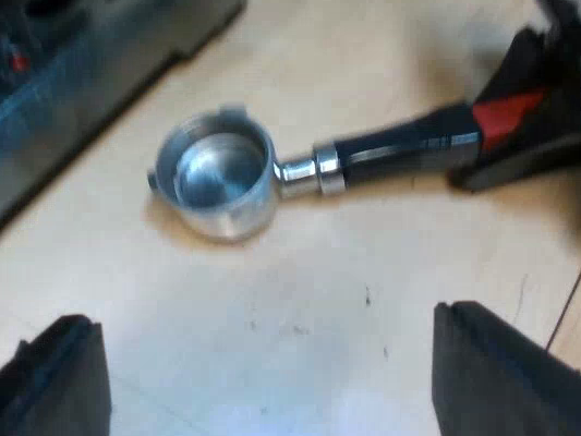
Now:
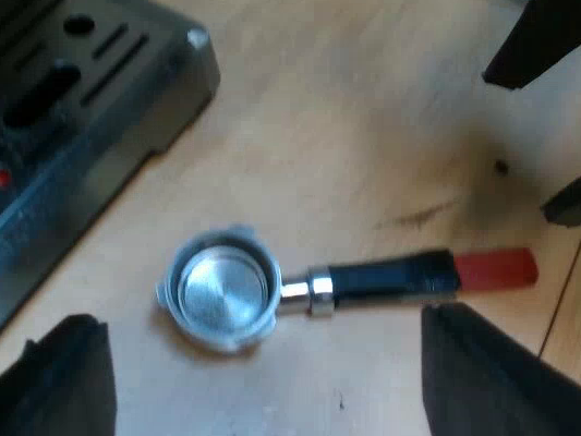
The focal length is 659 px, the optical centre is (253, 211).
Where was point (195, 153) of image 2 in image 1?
[223, 63]
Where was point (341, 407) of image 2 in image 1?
[368, 302]
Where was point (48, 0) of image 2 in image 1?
out of view
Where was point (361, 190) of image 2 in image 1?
[396, 101]
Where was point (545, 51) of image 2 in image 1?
out of view
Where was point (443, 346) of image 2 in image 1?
on the gripper
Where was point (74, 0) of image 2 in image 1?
out of view
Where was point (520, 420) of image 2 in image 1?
on the gripper
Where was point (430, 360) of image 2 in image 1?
on the gripper
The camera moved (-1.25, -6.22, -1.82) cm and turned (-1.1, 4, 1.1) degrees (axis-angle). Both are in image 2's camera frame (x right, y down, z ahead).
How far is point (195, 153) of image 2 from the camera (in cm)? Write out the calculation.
In image 1: (223, 63)
Lens distortion: small
Without the rotation = (223, 63) rotated by (1.1, -4, -1.1) degrees = (173, 50)
Shift in y = 50 − 153 = -103 px
Pixels from centre = 50 − 211 = -161 px
Depth = (focal length × move down − pixels from centre × move ahead) / shift = (659 × (-6.22) − (-161) × (-1.82)) / (-103) = (-4098.98 − 293.02) / (-103) = -4392 / (-103) = 42.6 cm
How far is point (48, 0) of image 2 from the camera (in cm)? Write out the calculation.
In image 1: out of view, so can't triangulate
Depth ≈ 41.2 cm
